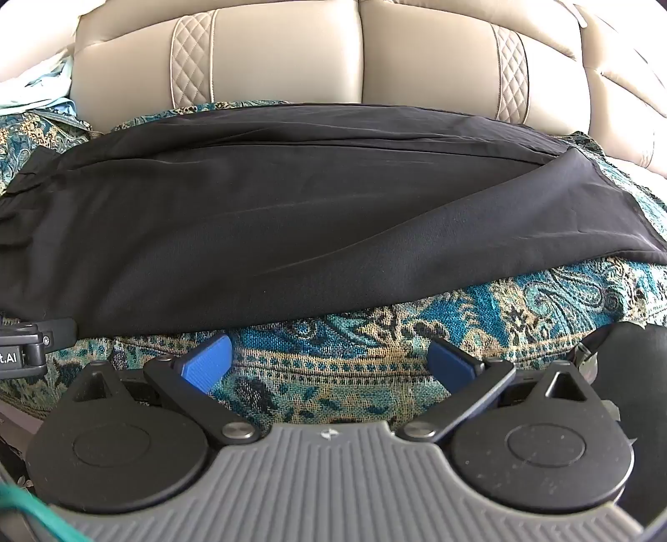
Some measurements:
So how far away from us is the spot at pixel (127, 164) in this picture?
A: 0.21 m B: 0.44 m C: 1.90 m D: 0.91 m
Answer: A
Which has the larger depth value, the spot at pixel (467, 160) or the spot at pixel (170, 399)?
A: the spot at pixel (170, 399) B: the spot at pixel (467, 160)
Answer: B
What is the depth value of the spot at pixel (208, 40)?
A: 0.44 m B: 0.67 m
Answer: A
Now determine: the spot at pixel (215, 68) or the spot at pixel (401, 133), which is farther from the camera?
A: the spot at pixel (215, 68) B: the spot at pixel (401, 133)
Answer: A
